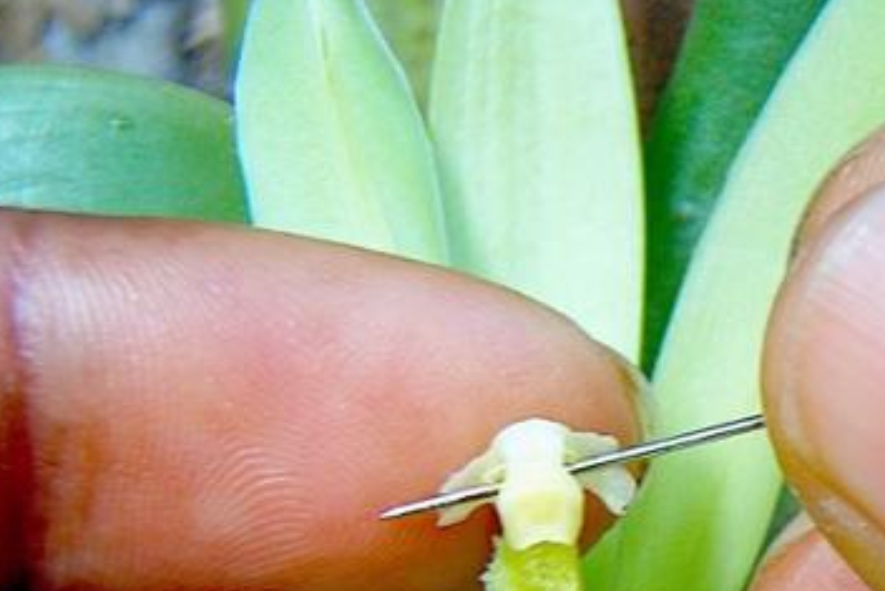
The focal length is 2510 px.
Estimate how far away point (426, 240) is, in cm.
11.4
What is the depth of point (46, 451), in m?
0.12
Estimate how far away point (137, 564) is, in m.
0.12
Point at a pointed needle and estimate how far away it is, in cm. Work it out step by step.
Location: (594, 463)
Edges: (378, 514), (765, 418)
Span in pixels = √((765 − 378)² + (514 − 418)²) = 399 px
Actual span ≈ 1.7 cm
Distance from the camera = focal length × actual span / span in pixels = 2510 × 1.7 / 399 = 10.7 cm
